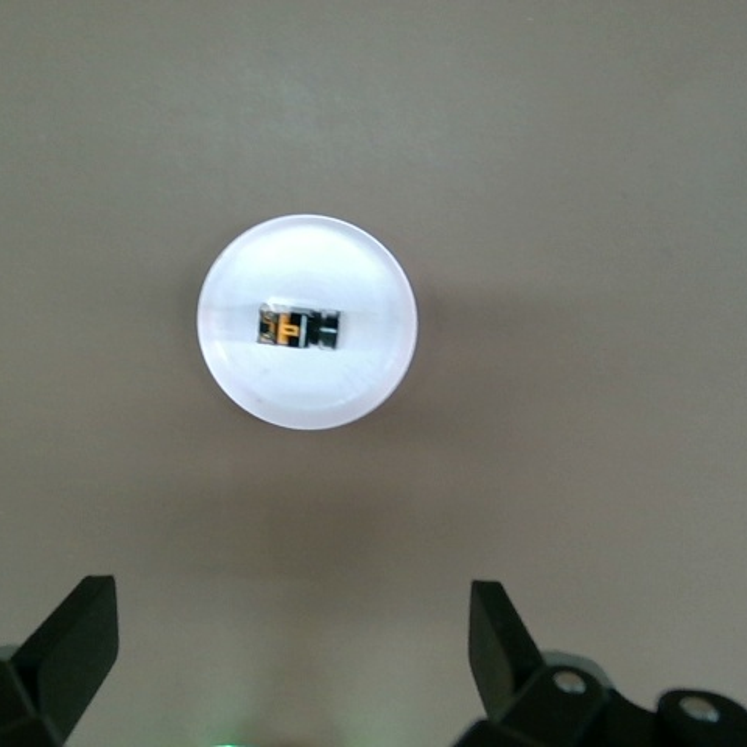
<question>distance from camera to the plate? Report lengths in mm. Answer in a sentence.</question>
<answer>Seen from the camera, the plate lies at a depth of 536 millimeters.</answer>
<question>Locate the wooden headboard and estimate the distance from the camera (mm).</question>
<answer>This image doesn't seem to have a wooden headboard in it.</answer>
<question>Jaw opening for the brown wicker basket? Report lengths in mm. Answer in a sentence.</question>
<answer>I don't see any brown wicker basket in this image.</answer>
